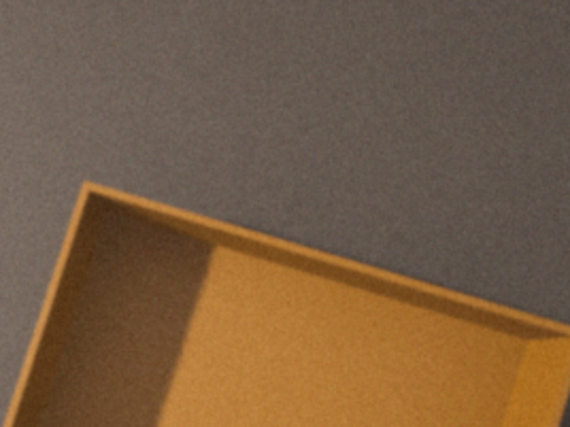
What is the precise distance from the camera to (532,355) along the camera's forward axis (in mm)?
252

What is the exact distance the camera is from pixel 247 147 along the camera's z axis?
0.892 feet

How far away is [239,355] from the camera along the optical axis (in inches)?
9.87

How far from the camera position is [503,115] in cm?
28.2
